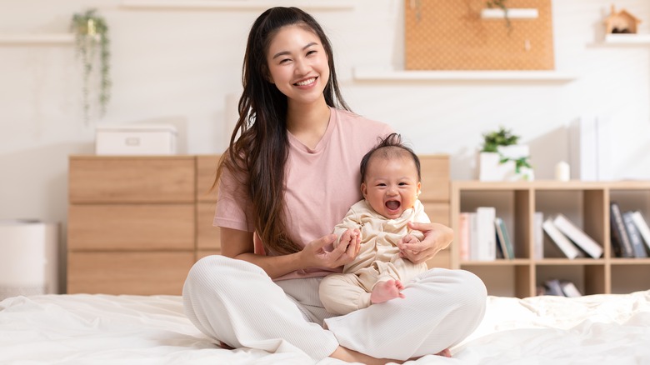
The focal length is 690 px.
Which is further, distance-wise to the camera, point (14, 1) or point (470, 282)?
point (14, 1)

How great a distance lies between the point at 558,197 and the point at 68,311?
9.36ft

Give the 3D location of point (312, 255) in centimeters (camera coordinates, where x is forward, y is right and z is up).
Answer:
(163, -3, -17)

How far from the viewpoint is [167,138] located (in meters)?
3.55

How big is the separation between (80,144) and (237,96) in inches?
38.4

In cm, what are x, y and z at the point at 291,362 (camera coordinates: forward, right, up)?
(130, -6, -34)

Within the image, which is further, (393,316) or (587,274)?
(587,274)

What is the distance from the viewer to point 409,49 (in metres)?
3.85

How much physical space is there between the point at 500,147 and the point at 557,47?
0.75 meters

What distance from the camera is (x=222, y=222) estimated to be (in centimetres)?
182

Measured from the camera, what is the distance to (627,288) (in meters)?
3.87

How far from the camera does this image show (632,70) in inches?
155

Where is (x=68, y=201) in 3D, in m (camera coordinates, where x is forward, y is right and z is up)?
(3.47, -1.29, -0.09)

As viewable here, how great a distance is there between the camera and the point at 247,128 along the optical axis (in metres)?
1.99

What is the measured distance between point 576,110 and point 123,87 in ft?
8.43

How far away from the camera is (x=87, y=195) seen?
349 cm

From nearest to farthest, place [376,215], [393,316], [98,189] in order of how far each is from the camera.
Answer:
1. [393,316]
2. [376,215]
3. [98,189]

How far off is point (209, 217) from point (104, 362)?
220 cm

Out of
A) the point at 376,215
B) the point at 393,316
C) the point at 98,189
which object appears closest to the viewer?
the point at 393,316

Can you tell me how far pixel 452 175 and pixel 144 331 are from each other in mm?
2516

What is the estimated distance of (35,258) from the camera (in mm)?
3479

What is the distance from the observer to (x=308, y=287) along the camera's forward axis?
5.81ft

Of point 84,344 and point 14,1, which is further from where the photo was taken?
point 14,1
